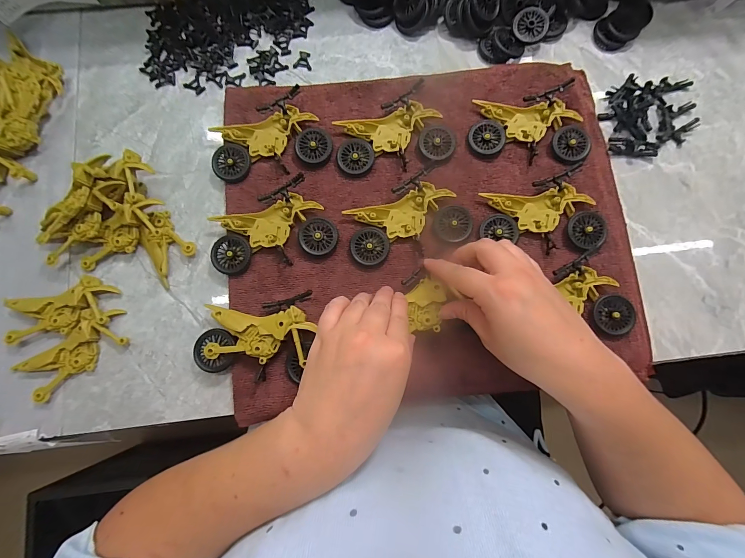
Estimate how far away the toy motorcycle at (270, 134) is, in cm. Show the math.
Endpoints: (208, 130), (299, 85)
Real size ≈ 10.4 cm
Size in pixels = √((299 − 208)² + (130 − 85)²) = 102 px
Focal length ≈ 330 px
Depth = focal length × real size / size in pixels = 330 × 10.4 / 102 = 33.6 cm
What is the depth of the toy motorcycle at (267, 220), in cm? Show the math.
Endpoints: (212, 262), (323, 206)
Real size ≈ 11.9 cm
Size in pixels = √((323 − 212)² + (262 − 206)²) = 124 px
Depth = focal length × real size / size in pixels = 330 × 11.9 / 124 = 31.7 cm
